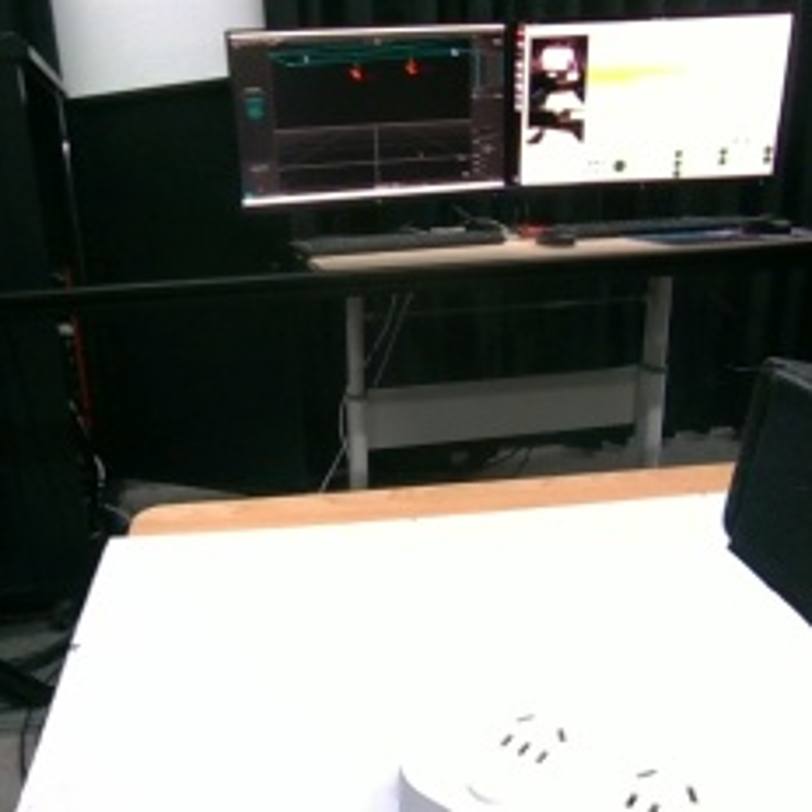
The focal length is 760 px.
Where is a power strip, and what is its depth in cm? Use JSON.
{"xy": [523, 775], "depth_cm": 24.8}
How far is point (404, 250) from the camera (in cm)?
164.2
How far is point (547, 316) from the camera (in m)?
2.398
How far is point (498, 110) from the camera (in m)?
1.784
